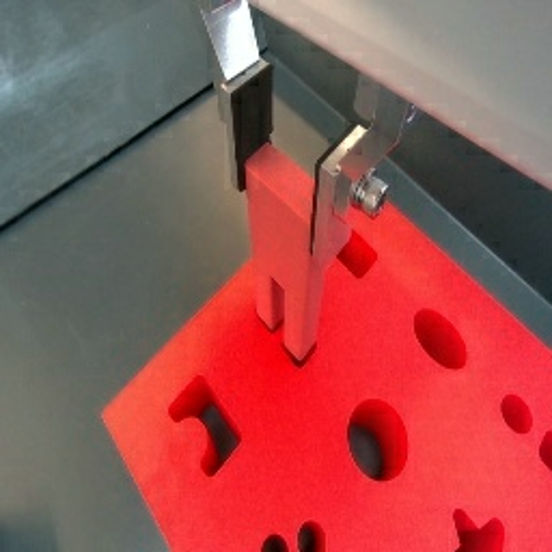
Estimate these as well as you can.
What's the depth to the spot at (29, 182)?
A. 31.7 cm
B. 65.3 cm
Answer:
A. 31.7 cm
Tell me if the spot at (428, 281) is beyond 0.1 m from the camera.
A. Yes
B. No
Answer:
A. Yes
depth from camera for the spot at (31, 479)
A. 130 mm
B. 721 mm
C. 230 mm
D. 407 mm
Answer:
C. 230 mm
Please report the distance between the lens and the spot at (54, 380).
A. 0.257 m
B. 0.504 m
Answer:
A. 0.257 m
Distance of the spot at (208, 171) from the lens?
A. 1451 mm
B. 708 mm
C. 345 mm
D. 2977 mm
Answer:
C. 345 mm
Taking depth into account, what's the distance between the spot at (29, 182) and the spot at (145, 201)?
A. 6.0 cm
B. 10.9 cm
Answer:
B. 10.9 cm
